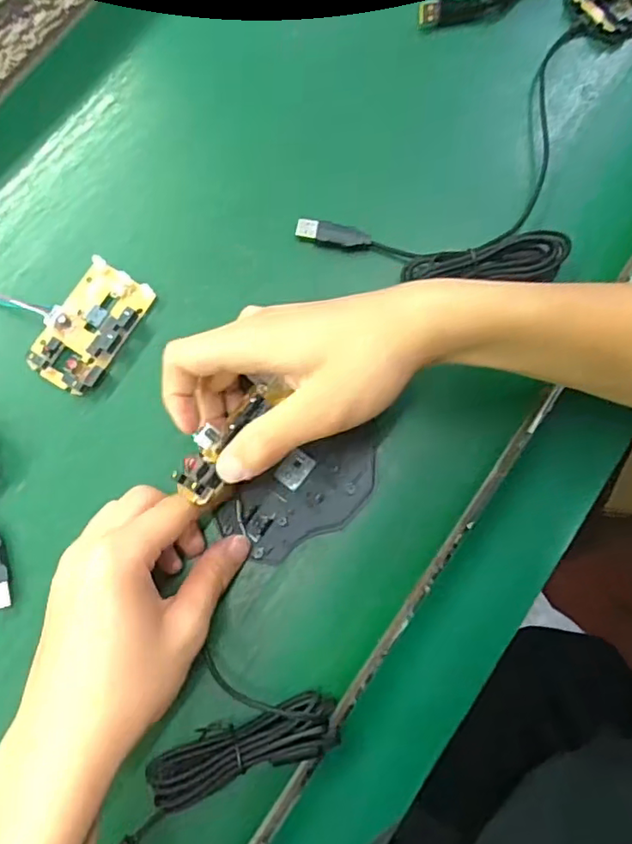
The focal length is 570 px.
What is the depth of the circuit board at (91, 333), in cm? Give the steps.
Edges: (127, 273), (51, 384)
Actual size ≈ 8.2 cm
Size in pixels = √((127 − 51)² + (384 − 273)²) = 135 px
Distance = focal length × actual size ÷ size in pixels = 570 × 8.2 ÷ 135 = 34.6 cm
